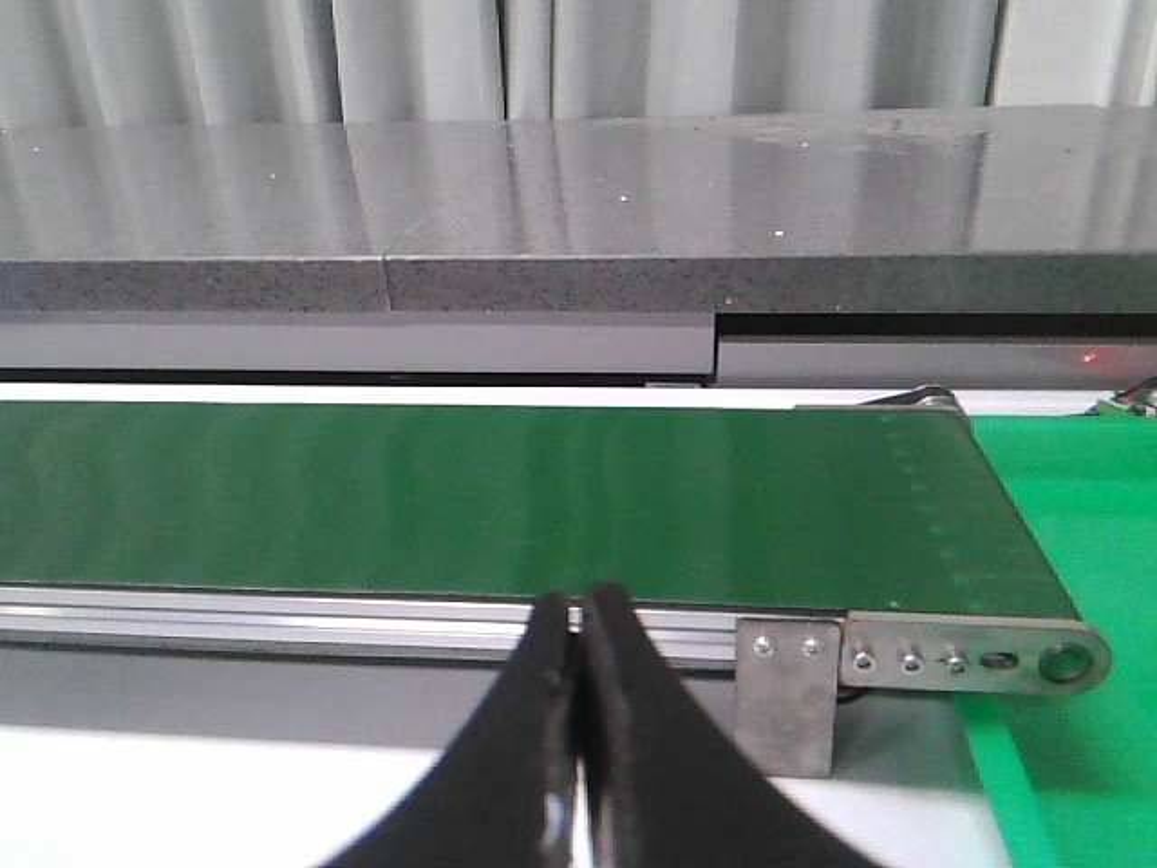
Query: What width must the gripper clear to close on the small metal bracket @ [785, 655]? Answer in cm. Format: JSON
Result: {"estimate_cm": 3.2}
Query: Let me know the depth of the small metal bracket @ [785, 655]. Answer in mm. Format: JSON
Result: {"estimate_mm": 293}
